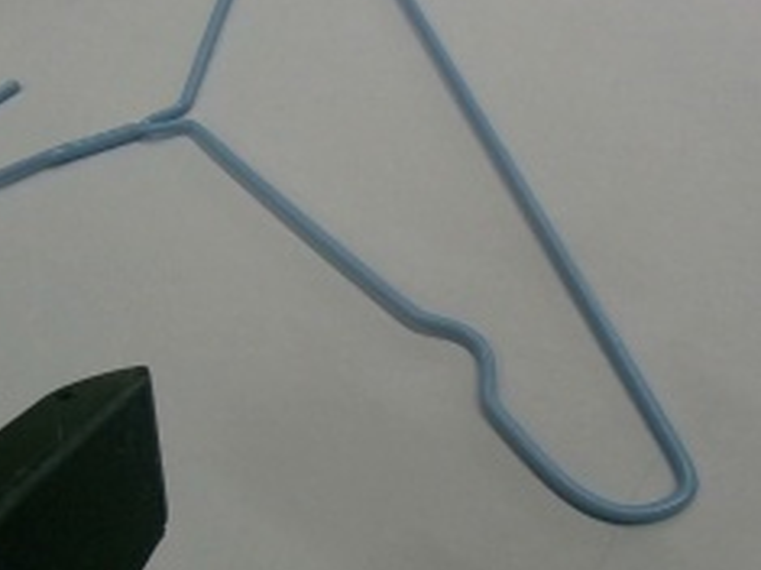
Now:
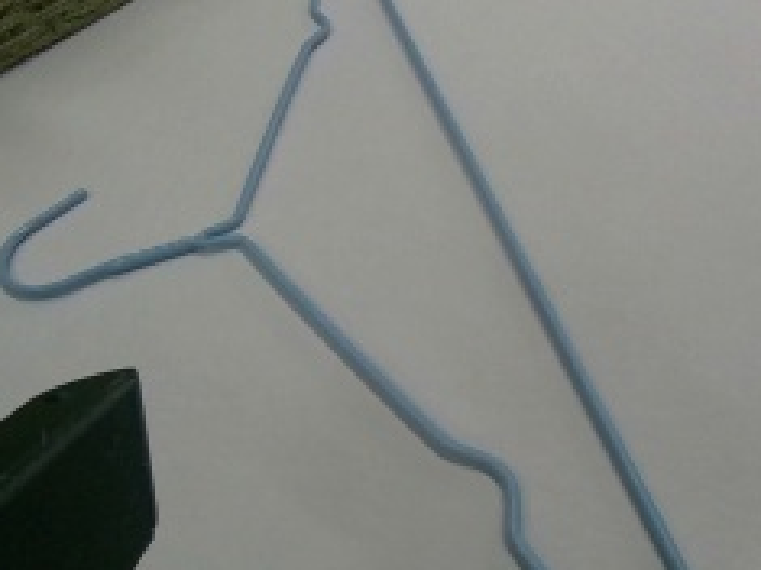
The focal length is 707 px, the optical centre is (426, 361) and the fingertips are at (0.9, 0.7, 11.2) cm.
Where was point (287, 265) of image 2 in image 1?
[241, 148]
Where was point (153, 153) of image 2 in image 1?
[90, 43]
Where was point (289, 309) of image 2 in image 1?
[245, 192]
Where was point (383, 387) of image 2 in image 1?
[347, 263]
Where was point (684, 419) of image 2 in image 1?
[663, 281]
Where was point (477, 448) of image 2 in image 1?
[448, 318]
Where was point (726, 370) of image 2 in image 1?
[706, 233]
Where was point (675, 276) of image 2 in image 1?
[650, 146]
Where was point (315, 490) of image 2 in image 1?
[279, 368]
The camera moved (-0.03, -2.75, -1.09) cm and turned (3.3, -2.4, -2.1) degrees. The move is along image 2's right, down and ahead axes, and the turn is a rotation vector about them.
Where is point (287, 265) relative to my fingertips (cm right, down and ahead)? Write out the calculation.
Same point in image 1: (241, 148)
Lens distortion: small
With the camera's turn undone = (241, 148) rotated by (-3.3, 2.4, 2.1) degrees = (282, 188)
Parallax in y = 188 - 265 = -77 px
Pixels from centre = 188 - 361 = -173 px
Depth = (focal length × move down - pixels from centre × move ahead) / parallax = (707 × (-2.75) - (-173) × (-1.09)) / (-77) = (-1944.25 - 188.57) / (-77) = -2132.82 / (-77) = 27.7 cm
Right of the camera = (x - centre x) × depth / focal length = (287 - 426) × 27.7 / 707 = -5.4 cm
Down from the camera = (y - centre y) × depth / focal length = (265 - 361) × 27.7 / 707 = -3.8 cm
From the fingertips = (right, down, depth) - fingertips = (-5.4, -3.8, 27.7) - (0.9, 0.7, 11.2) = (-6.3, -4.5, 16.5) cm
Is that point where the fingertips would close? no
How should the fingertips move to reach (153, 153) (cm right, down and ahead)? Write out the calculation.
Same point in image 1: (90, 43)
Lens distortion: small
With the camera's turn undone = (90, 43) rotated by (-3.3, 2.4, 2.1) degrees = (144, 85)
Parallax in y = 85 - 153 = -68 px
Pixels from centre = 85 - 361 = -276 px
Depth = (focal length × move down - pixels from centre × move ahead) / parallax = (707 × (-2.75) - (-276) × (-1.09)) / (-68) = (-1944.25 - 300.84) / (-68) = -2245.09 / (-68) = 33.0 cm
Right of the camera ≈ -12.8 cm
Down from the camera ≈ -9.8 cm
From the fingertips = (right, down, depth) - fingertips = (-12.8, -9.8, 33.0) - (0.9, 0.7, 11.2) = (-13.7, -10.5, 21.8) cm
Is that point where the fingertips would close? no
